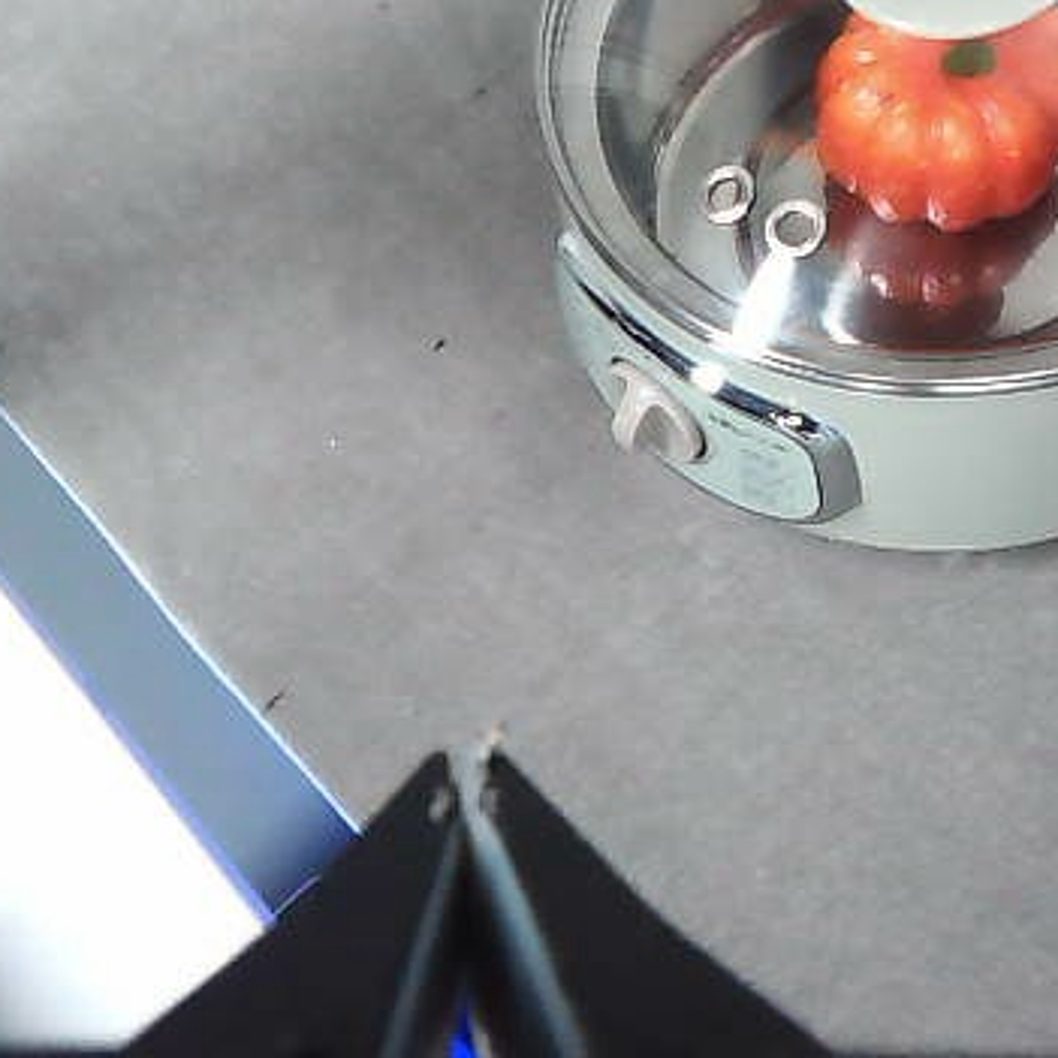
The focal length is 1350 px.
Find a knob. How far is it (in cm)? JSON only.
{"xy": [655, 423], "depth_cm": 41.0}
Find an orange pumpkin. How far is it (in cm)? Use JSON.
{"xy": [947, 134], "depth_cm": 40.9}
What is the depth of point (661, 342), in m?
0.387
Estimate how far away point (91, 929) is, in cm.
48.8
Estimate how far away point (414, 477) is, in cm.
52.8
